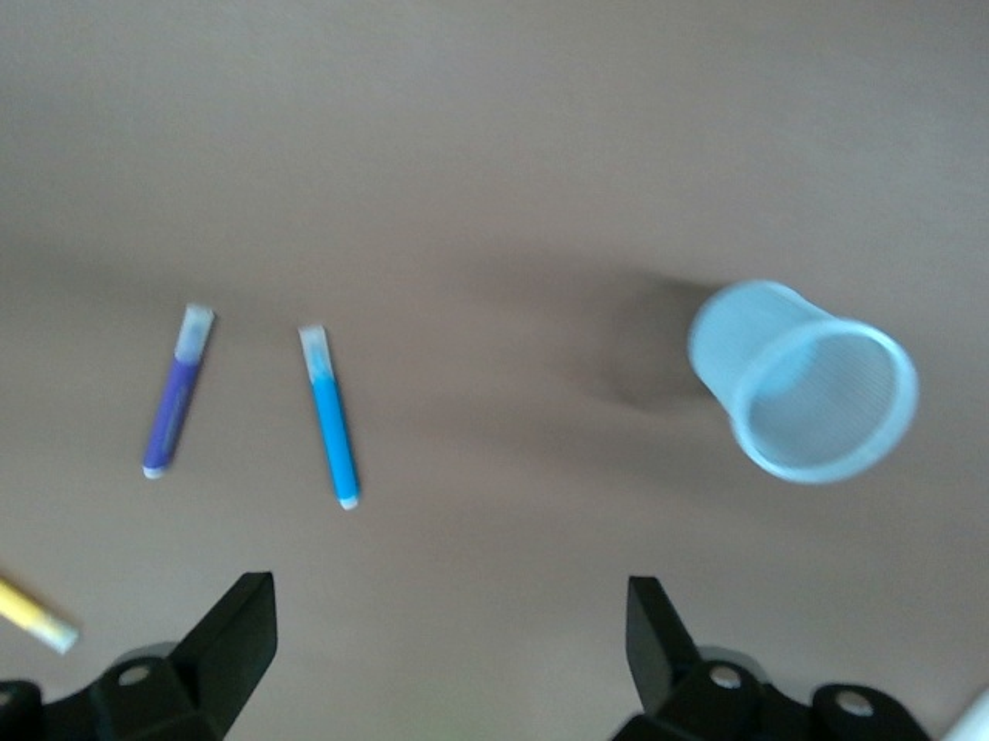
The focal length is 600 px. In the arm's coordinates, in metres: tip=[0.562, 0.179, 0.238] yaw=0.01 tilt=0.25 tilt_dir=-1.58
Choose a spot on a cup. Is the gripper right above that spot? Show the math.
Cup: at (815, 389)
Where the gripper would land: (478, 331)
Offset right in the picture ≈ 0.213 m
Offset up in the picture ≈ -0.032 m
Picture right, in the arm's axes = (cos(yaw), sin(yaw)) = (cos(0.01), sin(0.01)) = (1.000, 0.010)
Picture up, in the arm's axes = (-sin(yaw), cos(yaw)) = (-0.010, 1.000)
Move = offset right * picture right + offset up * picture up = 0.213 * (1.000, 0.010) + (-0.032) * (-0.010, 1.000) = (0.213, -0.030) m
Target = tip + move = (0.562, 0.179) + (0.213, -0.030) = (0.775, 0.149) m
Length of the move = sqrt(0.213^2 + (-0.030)^2) = 0.215 m
Lined up (within 0.02 m)? 0.215 >= 0.02, so no
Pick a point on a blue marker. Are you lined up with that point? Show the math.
Blue marker: at (314, 335)
Where the gripper would land: (478, 331)
Offset right in the picture ≈ -0.107 m
Offset up in the picture ≈ -0.001 m
Picture right, in the arm's axes = (cos(yaw), sin(yaw)) = (cos(0.01), sin(0.01)) = (1.000, 0.010)
Picture up, in the arm's axes = (-sin(yaw), cos(yaw)) = (-0.010, 1.000)
Move = offset right * picture right + offset up * picture up = -0.107 * (1.000, 0.010) + (-0.001) * (-0.010, 1.000) = (-0.107, -0.002) m
Target = tip + move = (0.562, 0.179) + (-0.107, -0.002) = (0.455, 0.177) m
Length of the move = sqrt((-0.107)^2 + (-0.002)^2) = 0.107 m
Lined up (within 0.02 m)? 0.107 >= 0.02, so no
